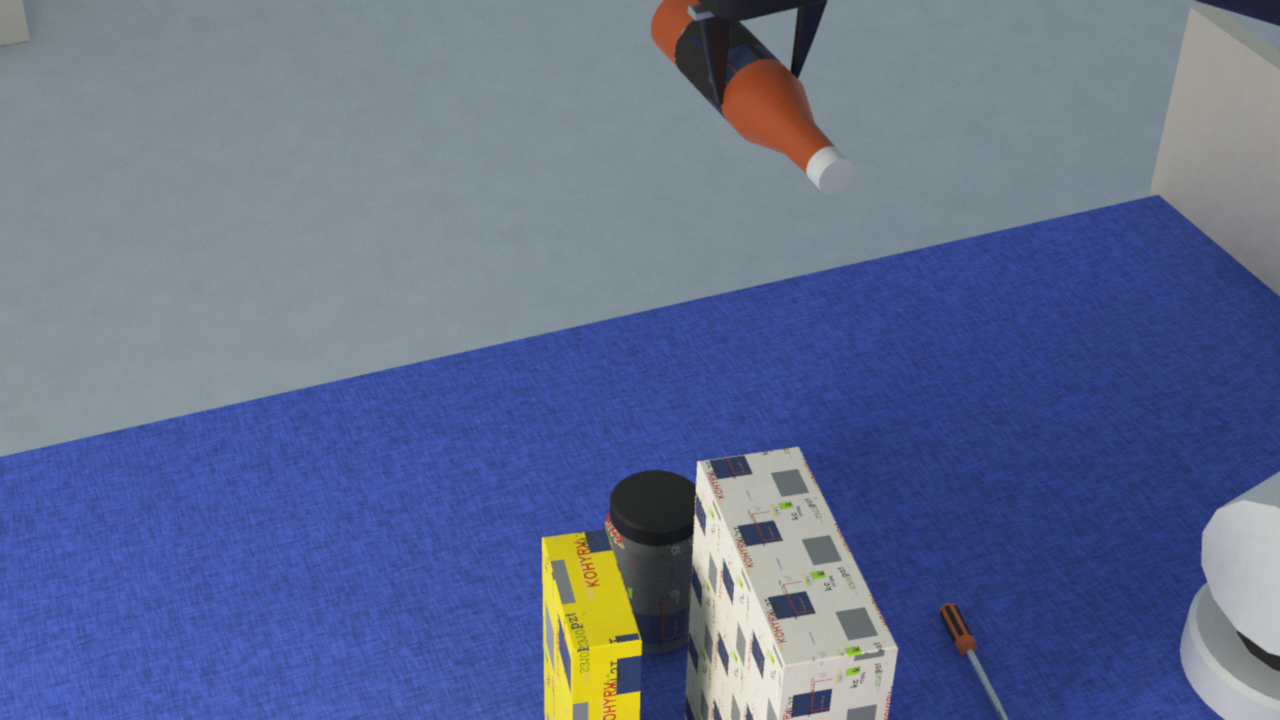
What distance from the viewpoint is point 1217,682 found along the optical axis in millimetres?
1119

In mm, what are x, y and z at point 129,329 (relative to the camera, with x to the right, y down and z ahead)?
(-790, -47, 2850)

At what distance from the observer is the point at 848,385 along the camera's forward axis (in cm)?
138.9

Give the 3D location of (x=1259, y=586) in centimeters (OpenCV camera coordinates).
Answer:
(36.3, 13.3, 107.7)

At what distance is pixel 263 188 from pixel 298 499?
1995 mm

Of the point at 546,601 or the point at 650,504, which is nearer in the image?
the point at 546,601

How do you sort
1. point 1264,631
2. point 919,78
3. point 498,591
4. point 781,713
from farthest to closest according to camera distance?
point 919,78
point 498,591
point 1264,631
point 781,713

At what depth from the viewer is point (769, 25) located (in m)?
3.716

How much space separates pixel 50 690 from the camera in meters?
1.128

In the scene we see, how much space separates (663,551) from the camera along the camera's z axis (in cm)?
110.7

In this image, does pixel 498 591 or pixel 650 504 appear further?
pixel 498 591

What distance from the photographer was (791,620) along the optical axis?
90.2 cm

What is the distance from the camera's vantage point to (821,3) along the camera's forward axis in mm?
1364

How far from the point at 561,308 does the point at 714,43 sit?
1.596 meters

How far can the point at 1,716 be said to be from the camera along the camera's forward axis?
3.645 feet

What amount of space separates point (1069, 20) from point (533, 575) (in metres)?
2.841

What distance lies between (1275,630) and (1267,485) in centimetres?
8.6
